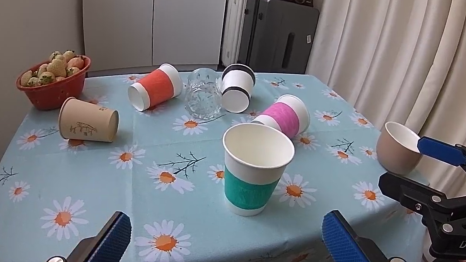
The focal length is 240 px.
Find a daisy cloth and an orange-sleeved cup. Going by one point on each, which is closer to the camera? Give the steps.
Daisy cloth: pixel (92, 191), depth ~ 27.5 cm
Orange-sleeved cup: pixel (156, 86), depth ~ 42.4 cm
Comparison: 27.5 < 42.4
Closer to the camera: daisy cloth
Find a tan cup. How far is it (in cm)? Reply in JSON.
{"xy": [88, 125], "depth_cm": 31.7}
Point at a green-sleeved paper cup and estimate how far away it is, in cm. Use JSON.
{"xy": [255, 168], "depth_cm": 22.2}
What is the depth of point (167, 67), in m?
0.45
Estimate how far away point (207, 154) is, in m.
0.36
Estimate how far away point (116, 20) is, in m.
1.34
